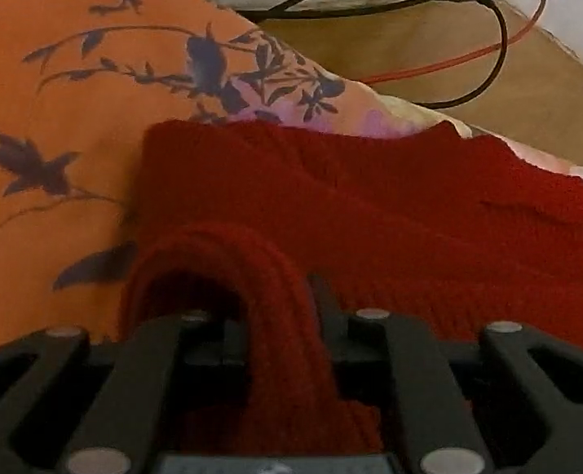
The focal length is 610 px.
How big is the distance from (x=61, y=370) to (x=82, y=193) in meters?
0.135

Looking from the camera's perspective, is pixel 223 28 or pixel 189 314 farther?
pixel 223 28

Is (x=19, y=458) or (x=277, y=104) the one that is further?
(x=277, y=104)

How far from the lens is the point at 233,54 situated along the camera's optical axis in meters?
0.266

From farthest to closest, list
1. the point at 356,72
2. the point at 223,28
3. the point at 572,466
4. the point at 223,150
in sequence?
the point at 356,72, the point at 223,28, the point at 223,150, the point at 572,466

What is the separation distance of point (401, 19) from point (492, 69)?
0.088m

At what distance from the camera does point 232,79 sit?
264 millimetres

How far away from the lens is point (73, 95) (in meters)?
0.222

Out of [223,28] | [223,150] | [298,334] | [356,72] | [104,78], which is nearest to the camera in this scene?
[298,334]

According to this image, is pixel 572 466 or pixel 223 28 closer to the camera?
pixel 572 466

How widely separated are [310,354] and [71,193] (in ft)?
0.448

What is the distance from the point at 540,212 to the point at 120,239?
225 millimetres

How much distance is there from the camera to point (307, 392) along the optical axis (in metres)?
0.097

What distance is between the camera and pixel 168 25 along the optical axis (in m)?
0.251

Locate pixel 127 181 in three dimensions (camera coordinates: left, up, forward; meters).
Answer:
(0.061, 0.020, 0.220)

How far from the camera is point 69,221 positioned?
20.1cm

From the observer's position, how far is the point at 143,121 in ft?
0.766

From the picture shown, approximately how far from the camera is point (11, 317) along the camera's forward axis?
0.173 m

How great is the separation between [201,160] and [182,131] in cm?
1.6

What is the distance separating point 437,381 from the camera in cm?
8.3

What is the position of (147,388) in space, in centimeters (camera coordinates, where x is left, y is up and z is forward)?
(2.0, -2.1, 8.1)

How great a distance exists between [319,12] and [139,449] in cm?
38.0

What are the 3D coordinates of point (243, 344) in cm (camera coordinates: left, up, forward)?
(0.8, -1.9, 10.5)
